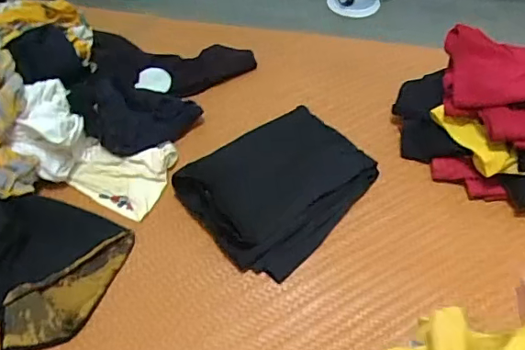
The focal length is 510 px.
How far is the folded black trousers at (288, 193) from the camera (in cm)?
68.5
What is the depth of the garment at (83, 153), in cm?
71.5
